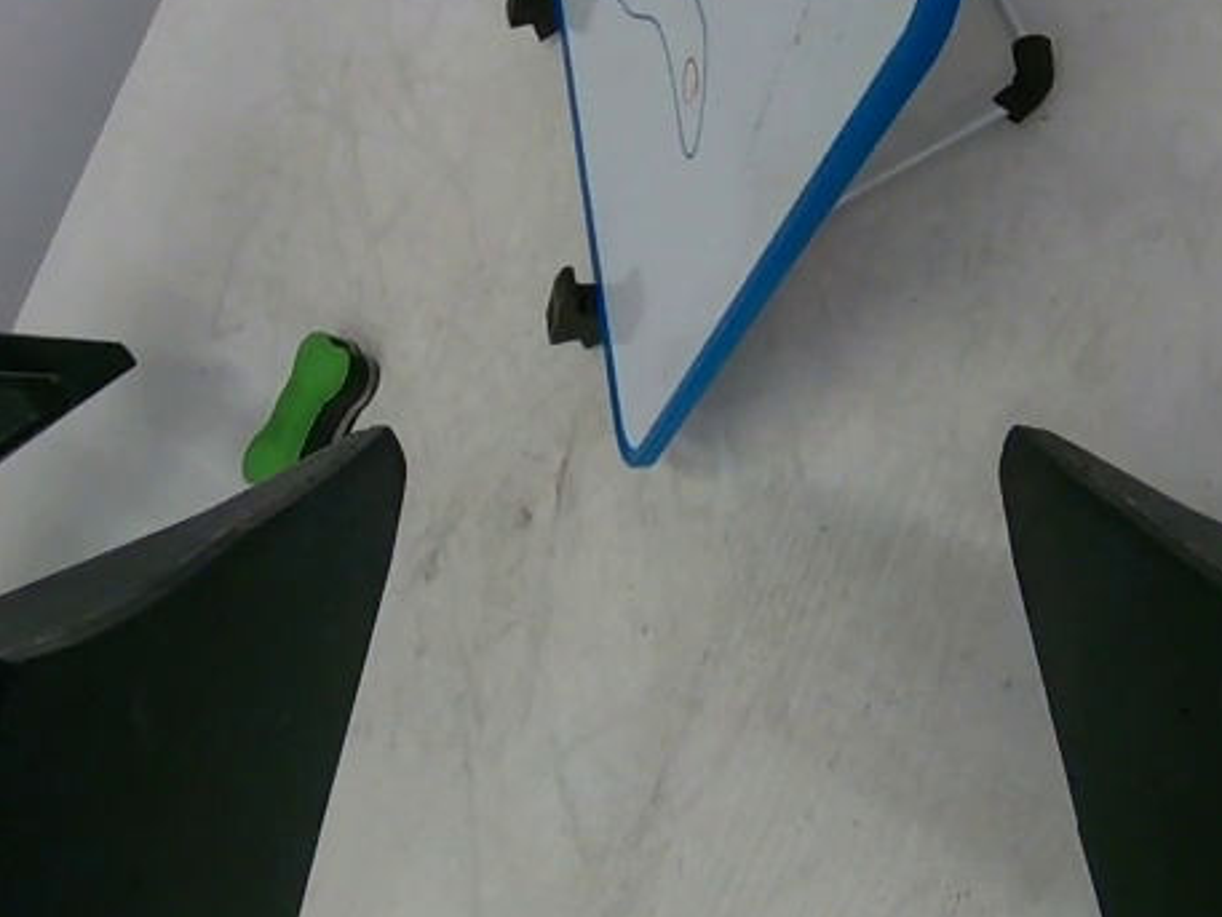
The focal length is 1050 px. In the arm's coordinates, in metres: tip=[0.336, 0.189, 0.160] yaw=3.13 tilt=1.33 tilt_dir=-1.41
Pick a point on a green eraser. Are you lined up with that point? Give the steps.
Green eraser: pixel (332, 383)
Spot straight below the gripper: (1037, 595)
Offset right in the image ≈ -0.275 m
Offset up in the image ≈ 0.107 m
Image right, in the arm's axes = (cos(yaw), sin(yaw)) = (cos(3.13), sin(3.13)) = (-1.000, 0.012)
Image up, in the arm's axes = (-sin(yaw), cos(yaw)) = (-0.012, -1.000)
Move = offset right × image right + offset up × image up = -0.275 × (-1.000, 0.012) + 0.107 × (-0.012, -1.000) = (0.274, -0.110) m
Target = tip + move = (0.336, 0.189) + (0.274, -0.110) = (0.610, 0.079) m
Distance to move = √(0.274² + (-0.110)²) = 0.295 m
Lined up (within 0.02 m)? 0.295 ≥ 0.02, so no
